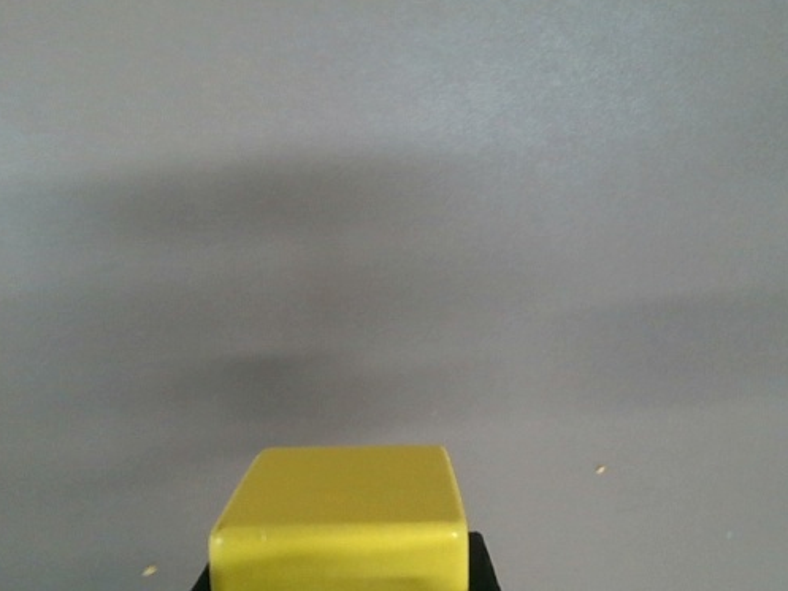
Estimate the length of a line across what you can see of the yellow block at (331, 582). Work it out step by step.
Real size ≈ 4.8 cm
Opposite edges: (211, 582), (466, 582)
Apparent size = 466 − 211 = 255 px
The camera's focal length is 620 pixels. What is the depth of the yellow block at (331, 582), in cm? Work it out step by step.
Depth = focal length × real size ÷ apparent size = 620 × 4.8 ÷ 255 = 11.7 cm
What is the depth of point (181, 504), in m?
0.32
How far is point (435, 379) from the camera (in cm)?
29.6
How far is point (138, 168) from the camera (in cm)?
26.8
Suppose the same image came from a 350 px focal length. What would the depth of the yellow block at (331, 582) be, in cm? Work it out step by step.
Depth = focal length × real size ÷ apparent size = 350 × 4.8 ÷ 255 = 6.6 cm
